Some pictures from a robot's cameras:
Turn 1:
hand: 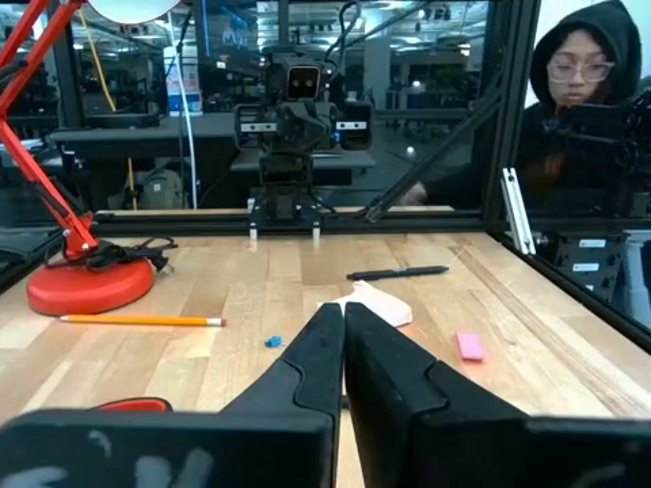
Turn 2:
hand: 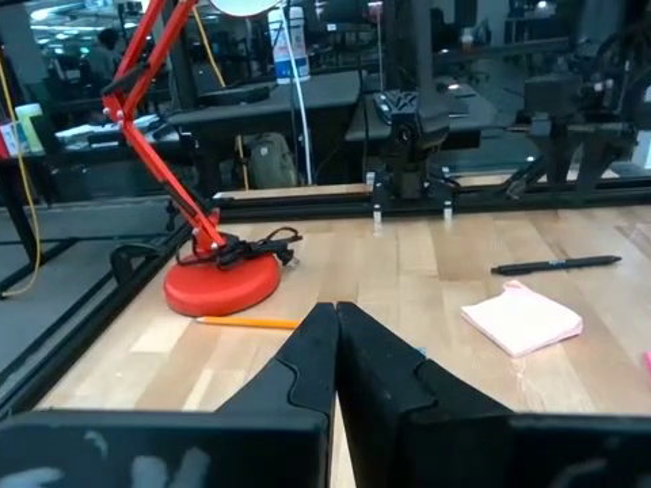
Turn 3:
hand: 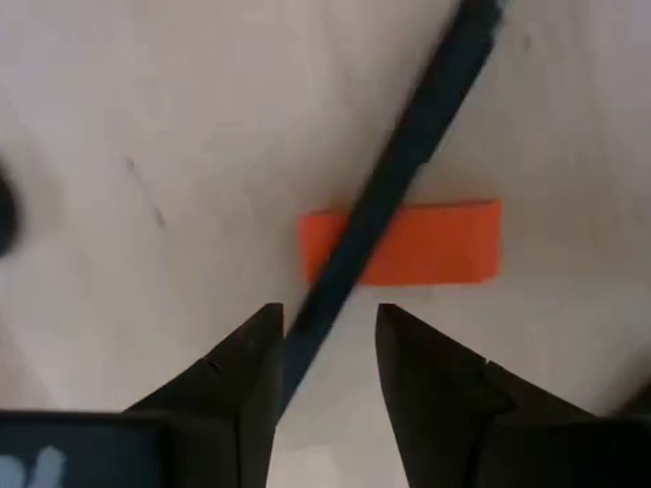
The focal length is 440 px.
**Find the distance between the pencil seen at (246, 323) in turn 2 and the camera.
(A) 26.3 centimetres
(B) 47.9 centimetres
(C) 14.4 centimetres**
(B)

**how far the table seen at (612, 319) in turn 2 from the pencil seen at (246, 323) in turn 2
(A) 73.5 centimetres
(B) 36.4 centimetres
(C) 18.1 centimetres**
(B)

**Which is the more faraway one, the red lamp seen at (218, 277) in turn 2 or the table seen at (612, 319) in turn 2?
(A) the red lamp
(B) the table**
(A)

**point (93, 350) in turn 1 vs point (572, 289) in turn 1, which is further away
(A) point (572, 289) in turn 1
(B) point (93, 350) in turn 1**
(A)

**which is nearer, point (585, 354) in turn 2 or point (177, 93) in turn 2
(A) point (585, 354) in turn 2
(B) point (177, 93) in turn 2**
(A)

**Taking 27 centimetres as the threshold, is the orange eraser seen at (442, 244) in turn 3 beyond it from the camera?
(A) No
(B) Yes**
(A)

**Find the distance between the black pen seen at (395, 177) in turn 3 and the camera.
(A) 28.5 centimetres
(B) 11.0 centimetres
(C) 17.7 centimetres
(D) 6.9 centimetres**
(B)

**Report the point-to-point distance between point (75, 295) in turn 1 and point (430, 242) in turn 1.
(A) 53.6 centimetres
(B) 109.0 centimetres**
(A)

